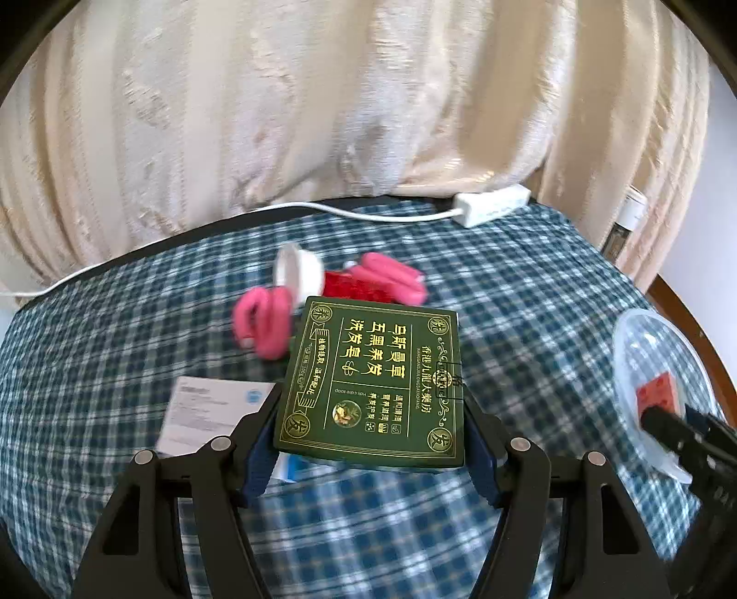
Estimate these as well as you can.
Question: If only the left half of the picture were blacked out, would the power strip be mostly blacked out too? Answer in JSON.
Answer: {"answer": "no"}

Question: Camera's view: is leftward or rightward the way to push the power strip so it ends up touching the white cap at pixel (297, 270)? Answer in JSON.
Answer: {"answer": "leftward"}

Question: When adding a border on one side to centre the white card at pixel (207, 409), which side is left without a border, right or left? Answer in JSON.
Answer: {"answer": "right"}

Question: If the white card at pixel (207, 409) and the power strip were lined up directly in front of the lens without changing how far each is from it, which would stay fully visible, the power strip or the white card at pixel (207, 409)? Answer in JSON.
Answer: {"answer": "the white card"}

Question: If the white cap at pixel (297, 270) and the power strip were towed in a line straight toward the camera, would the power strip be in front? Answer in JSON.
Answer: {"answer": "no"}

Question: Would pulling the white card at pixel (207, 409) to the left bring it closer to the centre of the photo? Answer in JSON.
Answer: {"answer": "no"}

